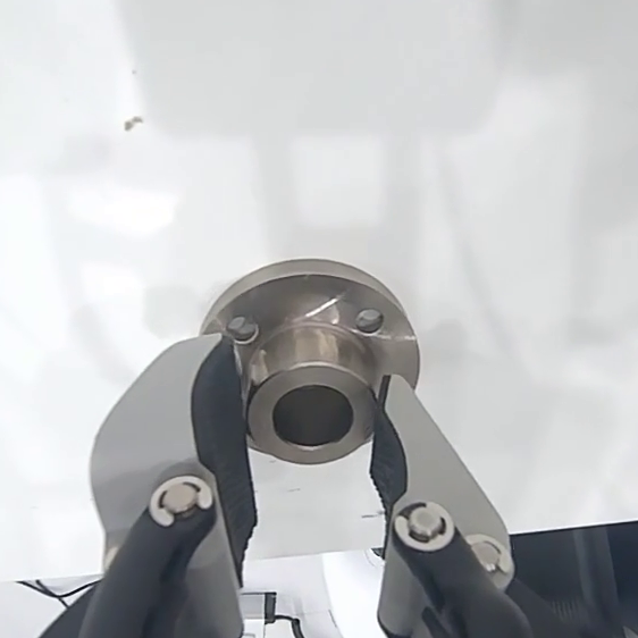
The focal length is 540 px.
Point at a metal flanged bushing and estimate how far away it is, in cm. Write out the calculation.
Position in the image: (318, 334)
Edge pixels: (279, 264), (357, 448)
Size in pixels = sqrt((357 - 279)**2 + (448 - 264)**2) = 200 px
Real size ~ 4.5 cm
Distance from the camera = focal length * real size / size in pixels = 540 * 4.5 / 200 = 12.2 cm
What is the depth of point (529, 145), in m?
0.114
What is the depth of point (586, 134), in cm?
11.4
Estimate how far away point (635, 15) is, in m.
0.102
